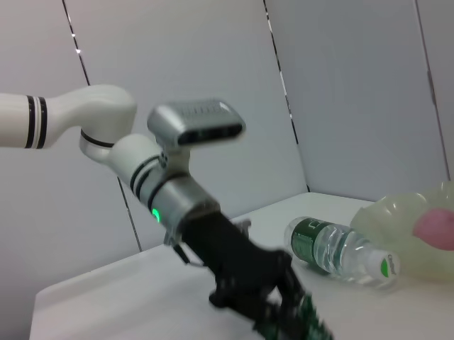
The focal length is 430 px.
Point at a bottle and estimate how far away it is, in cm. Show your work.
Location: (342, 252)
Edge pixels: (335, 278), (349, 227)
Size in pixels = √((349 - 335)² + (278 - 227)²) = 53 px
Real size ≈ 6.2 cm
Distance = focal length · real size / size in pixels = 430 · 6.2 / 53 = 50.3 cm
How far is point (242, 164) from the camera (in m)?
0.934
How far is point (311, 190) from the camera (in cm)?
98.0
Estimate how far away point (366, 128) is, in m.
0.747
